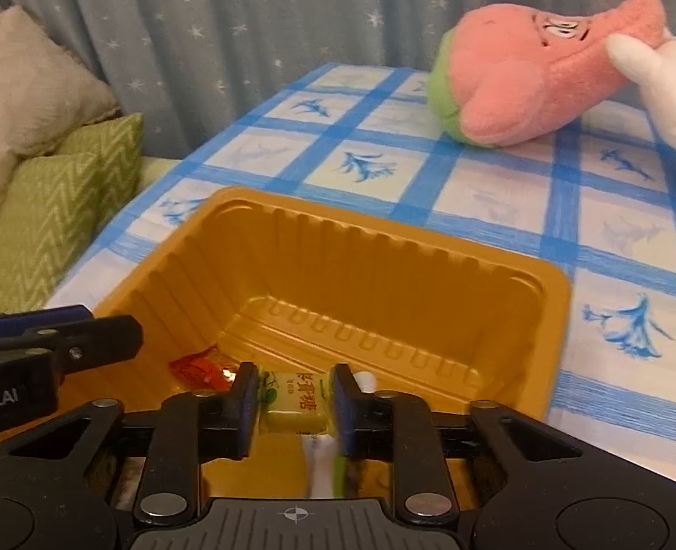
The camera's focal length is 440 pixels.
### What's the distance from my viewpoint to pixel (329, 194)?
14.7 in

### Work out whether pixel (461, 530) or pixel (289, 212) is the more distant one.
pixel (289, 212)

### Tell me the distance from the viewpoint to pixel (157, 75).
34.5 in

### Looking at this photo, is pixel (2, 122) or pixel (530, 360) farther from where the picture was taken?
pixel (2, 122)

### Camera distance of pixel (594, 88)?
12.7 in

